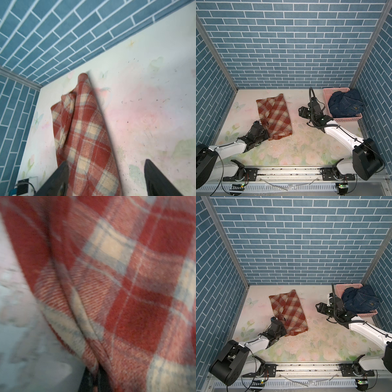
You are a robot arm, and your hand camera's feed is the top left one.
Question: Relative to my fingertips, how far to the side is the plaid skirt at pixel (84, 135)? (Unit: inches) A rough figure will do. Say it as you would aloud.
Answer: two inches left

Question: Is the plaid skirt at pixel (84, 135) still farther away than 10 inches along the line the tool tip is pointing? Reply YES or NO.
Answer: NO

